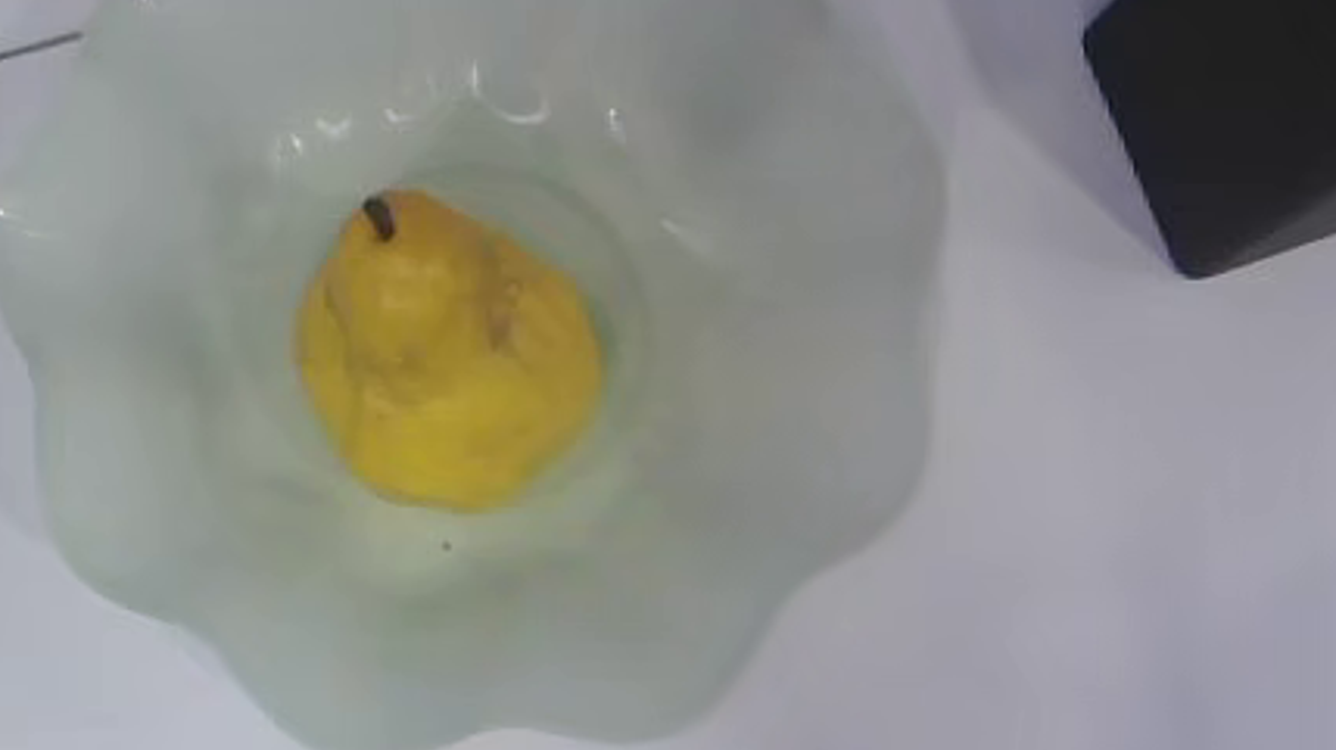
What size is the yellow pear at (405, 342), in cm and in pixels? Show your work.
Actual size ≈ 7.0 cm
Edges: (309, 288), (575, 438)
Size in pixels = √((575 − 309)² + (438 − 288)²) = 305 px
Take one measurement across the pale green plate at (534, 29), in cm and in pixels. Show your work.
Actual size ≈ 20.9 cm
Edges: (9, 321), (935, 251)
Size in pixels = √((935 − 9)² + (321 − 251)²) = 929 px
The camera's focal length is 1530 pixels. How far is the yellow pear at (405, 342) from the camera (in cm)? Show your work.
Depth = focal length × actual size ÷ size in pixels = 1530 × 7.0 ÷ 305 = 35.1 cm
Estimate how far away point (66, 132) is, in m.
0.350
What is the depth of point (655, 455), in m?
0.392
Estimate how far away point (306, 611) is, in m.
0.362
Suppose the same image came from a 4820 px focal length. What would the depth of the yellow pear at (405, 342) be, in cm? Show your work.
Depth = focal length × actual size ÷ size in pixels = 4820 × 7.0 ÷ 305 = 110.6 cm
